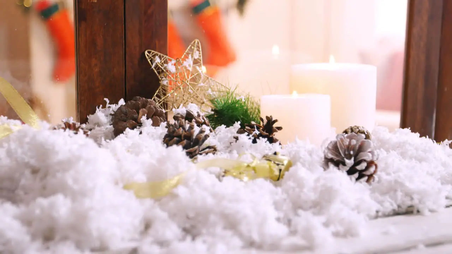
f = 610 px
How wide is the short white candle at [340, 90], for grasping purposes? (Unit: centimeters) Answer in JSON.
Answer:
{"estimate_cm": 7.0}
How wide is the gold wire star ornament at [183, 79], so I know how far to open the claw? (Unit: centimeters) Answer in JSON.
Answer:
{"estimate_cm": 8.8}
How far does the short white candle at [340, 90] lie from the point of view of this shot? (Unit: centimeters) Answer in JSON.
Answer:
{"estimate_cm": 64.7}
